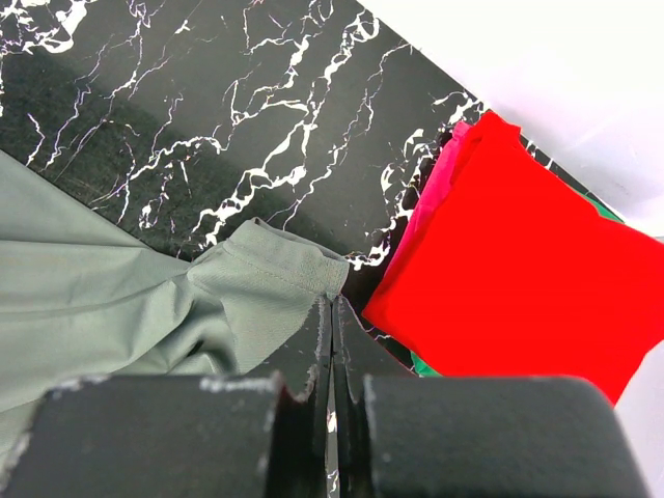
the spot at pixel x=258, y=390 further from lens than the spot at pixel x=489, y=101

No

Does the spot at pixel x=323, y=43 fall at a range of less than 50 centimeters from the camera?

Yes

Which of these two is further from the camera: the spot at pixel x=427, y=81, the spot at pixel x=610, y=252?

The spot at pixel x=427, y=81 is farther.

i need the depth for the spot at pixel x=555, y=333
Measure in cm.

I'd say 33.3 centimeters.

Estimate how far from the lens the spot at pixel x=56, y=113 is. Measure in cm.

31.9 centimeters.

